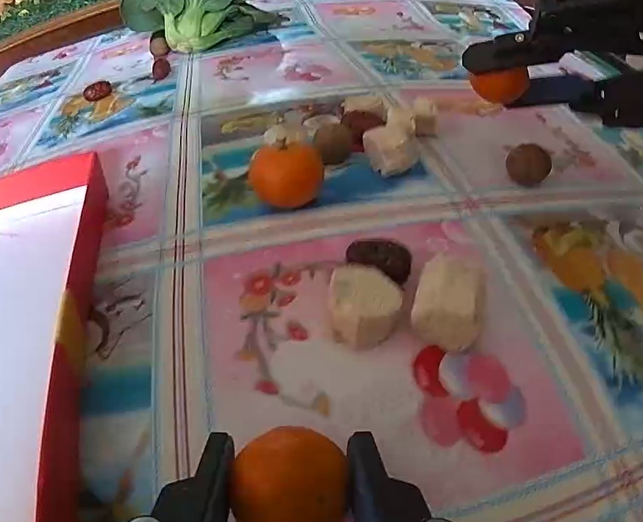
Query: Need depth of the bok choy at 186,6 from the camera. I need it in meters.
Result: 0.397
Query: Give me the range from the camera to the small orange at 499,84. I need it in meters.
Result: 0.217
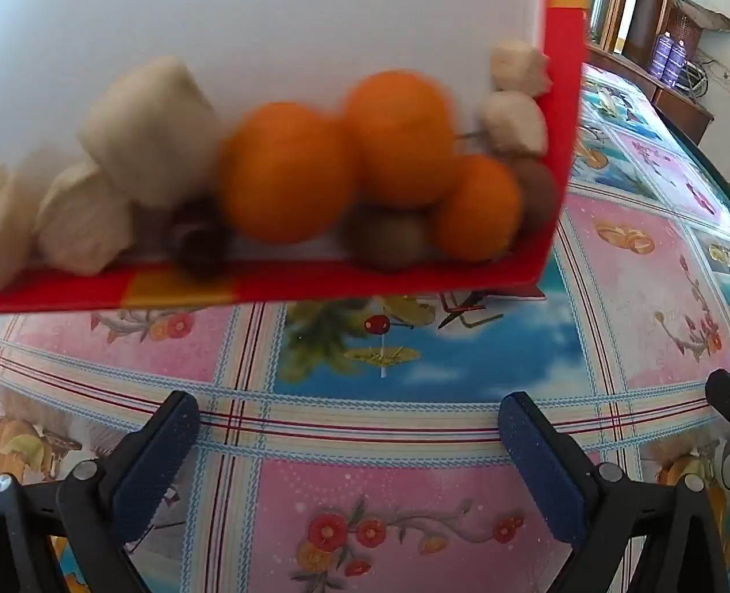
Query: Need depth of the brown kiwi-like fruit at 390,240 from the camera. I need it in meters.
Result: 0.098
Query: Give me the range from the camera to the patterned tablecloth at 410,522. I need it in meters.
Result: 0.091
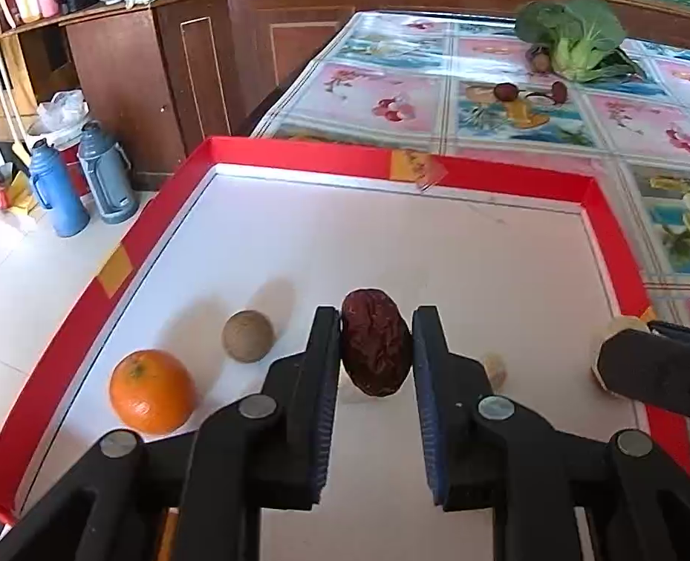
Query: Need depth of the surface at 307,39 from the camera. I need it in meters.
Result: 1.282
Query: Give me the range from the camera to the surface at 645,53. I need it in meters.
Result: 0.489
